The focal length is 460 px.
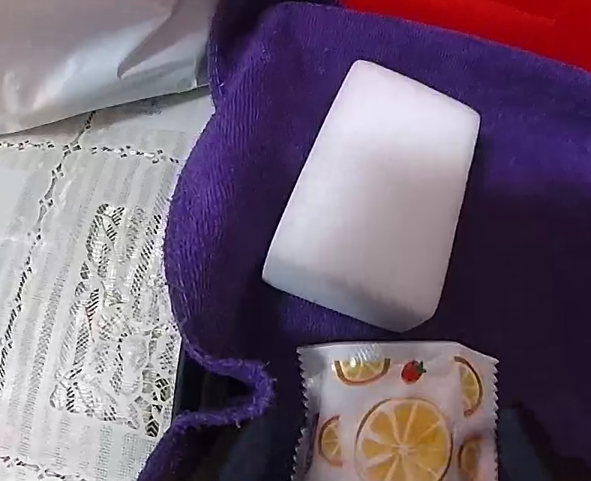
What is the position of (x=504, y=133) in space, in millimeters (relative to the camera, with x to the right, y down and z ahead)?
(89, -49, 183)

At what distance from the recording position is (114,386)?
138mm

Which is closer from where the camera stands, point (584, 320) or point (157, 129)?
point (584, 320)

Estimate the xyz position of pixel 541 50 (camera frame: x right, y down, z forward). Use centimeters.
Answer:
(10.5, -8.9, 17.4)

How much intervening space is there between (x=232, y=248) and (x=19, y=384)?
3.68 inches

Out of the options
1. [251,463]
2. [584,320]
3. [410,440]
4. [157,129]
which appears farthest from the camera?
[157,129]

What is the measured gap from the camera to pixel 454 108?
147 millimetres

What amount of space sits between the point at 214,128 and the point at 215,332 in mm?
66

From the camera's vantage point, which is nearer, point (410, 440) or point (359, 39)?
point (410, 440)

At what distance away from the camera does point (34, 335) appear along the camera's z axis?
0.144m

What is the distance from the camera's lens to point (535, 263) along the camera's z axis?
160 mm

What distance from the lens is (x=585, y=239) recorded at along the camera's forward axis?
0.166 meters

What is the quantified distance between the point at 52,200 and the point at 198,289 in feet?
0.309

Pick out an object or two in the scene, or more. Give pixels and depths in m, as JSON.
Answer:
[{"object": "purple towel", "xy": [580, 238], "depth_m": 0.166}, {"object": "white rectangular sponge block", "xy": [373, 191], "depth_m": 0.130}, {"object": "sealed white sachet", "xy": [399, 451], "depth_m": 0.121}]

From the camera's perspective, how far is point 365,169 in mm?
133

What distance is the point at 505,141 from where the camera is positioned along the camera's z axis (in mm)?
183

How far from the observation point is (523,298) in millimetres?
153

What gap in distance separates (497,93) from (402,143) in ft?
0.238
